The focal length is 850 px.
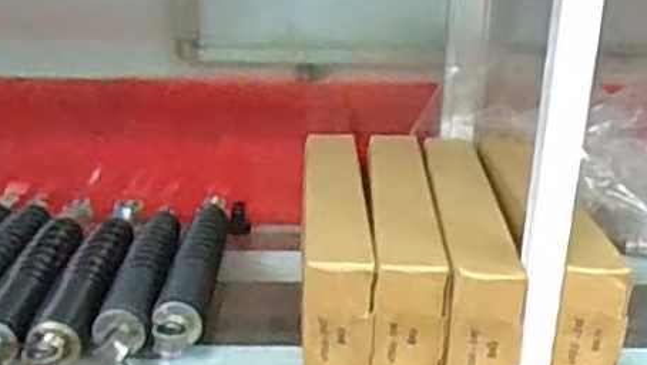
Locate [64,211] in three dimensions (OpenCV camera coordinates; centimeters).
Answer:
(-28.3, 3.3, 93.8)

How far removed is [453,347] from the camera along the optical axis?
62.1 cm

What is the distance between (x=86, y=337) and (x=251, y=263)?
1.093ft

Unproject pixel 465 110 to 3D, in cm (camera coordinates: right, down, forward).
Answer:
(15.6, -7.8, 94.7)

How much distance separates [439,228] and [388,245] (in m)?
0.060

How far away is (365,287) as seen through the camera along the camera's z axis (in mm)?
612

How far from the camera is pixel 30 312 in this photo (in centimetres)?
69.9

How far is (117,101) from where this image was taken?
1030 mm

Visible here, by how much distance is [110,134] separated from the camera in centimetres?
103.3

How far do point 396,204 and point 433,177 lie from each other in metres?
0.092

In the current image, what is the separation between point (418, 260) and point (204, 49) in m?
0.484

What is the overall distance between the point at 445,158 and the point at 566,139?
321 millimetres

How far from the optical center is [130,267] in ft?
2.660

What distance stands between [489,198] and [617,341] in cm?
19.3

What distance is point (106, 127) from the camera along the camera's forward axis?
1.032 m

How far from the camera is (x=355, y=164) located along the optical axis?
88.0 cm

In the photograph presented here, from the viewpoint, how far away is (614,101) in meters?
0.908

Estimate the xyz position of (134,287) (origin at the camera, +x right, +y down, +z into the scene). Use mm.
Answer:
(-173, 97, 778)
